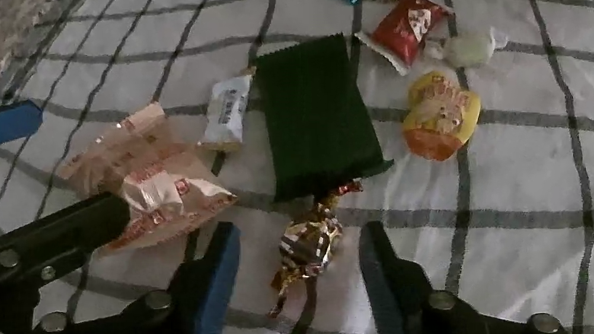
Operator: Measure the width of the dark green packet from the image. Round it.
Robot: Approx. 5cm
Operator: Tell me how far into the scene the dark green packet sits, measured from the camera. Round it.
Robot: Approx. 16cm
